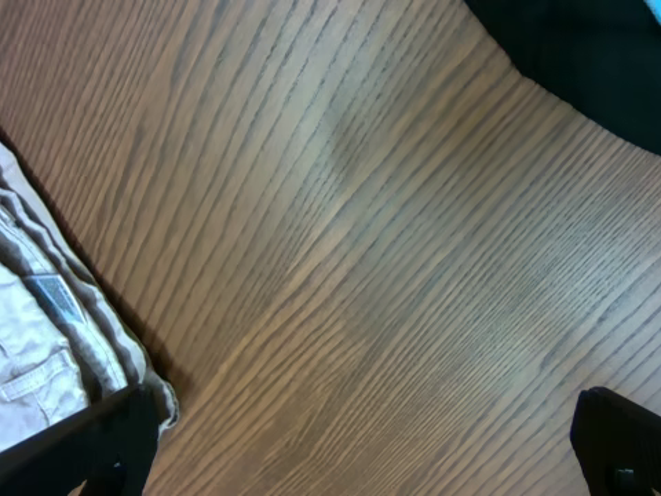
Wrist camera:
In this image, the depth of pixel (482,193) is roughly 9.8in.
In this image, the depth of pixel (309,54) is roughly 9.4in.
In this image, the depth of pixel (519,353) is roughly 11.1in.
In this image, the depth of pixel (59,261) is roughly 12.0in.
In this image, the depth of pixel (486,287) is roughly 10.6in.
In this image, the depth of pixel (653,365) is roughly 10.6in.
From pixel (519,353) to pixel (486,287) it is 2.1in.
